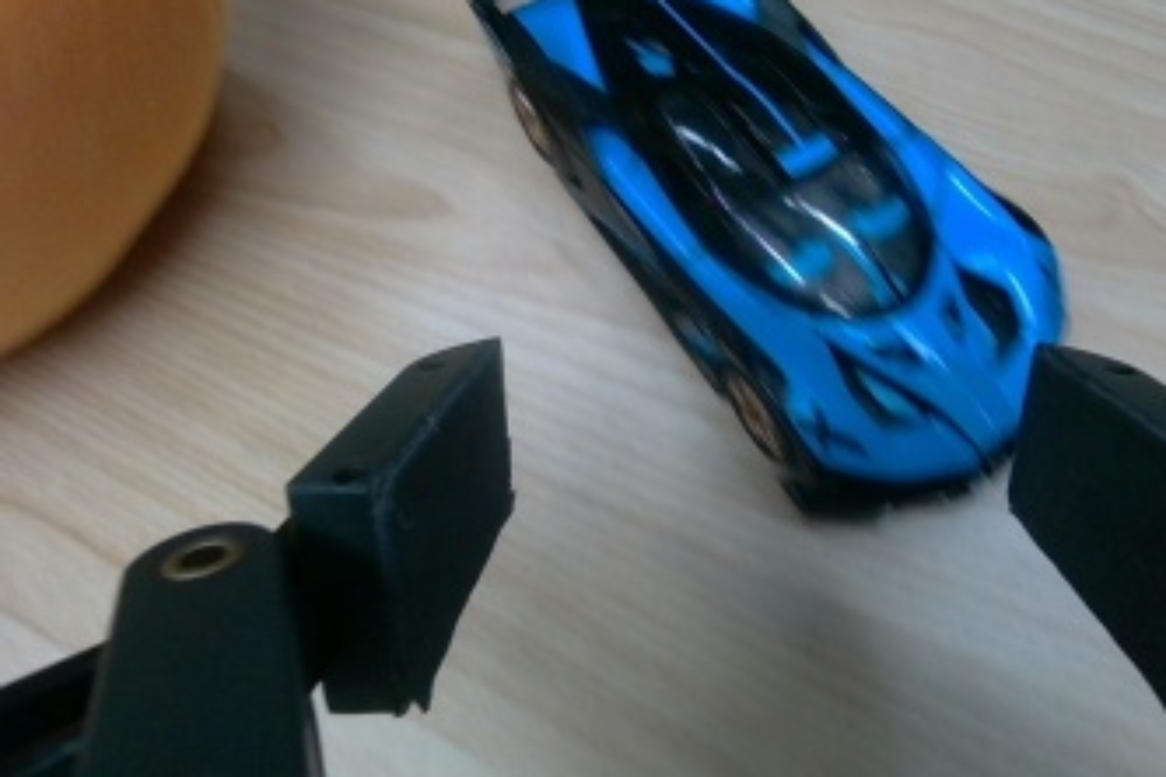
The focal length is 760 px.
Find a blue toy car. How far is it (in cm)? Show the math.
Pixel: (786, 215)
Endpoints: (642, 289), (890, 106)
Size in the image = sqrt((890 - 642)^2 + (289 - 106)^2) = 308 px
Real size: about 6.4 cm
Depth = focal length * real size / size in the image = 760 * 6.4 / 308 = 15.8 cm
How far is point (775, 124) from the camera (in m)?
0.152
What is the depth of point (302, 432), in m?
0.154
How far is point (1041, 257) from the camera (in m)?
0.150
